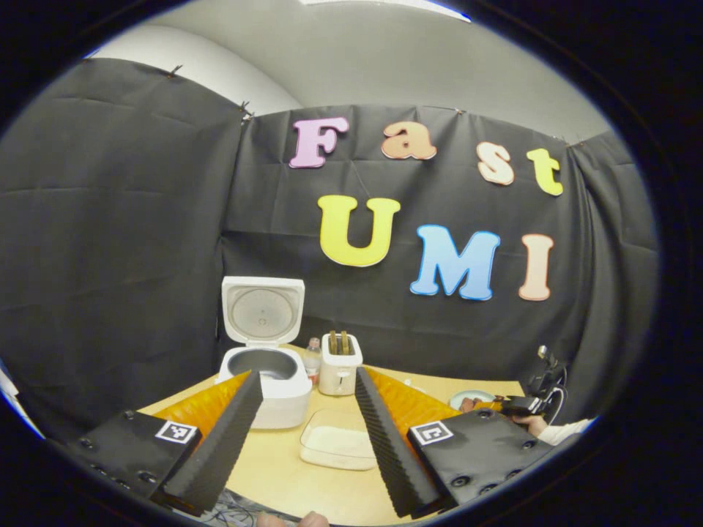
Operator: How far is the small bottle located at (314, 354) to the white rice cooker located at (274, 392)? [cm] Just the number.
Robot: 28.4
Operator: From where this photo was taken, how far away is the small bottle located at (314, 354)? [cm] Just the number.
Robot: 74.9
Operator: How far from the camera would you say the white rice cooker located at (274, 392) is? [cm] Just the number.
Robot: 47.0
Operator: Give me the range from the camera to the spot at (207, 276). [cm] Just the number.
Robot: 105.0
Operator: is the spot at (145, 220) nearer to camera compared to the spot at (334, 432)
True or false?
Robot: False.
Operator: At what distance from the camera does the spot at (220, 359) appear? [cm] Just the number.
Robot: 114.4
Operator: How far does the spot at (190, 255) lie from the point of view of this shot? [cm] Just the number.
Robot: 92.3
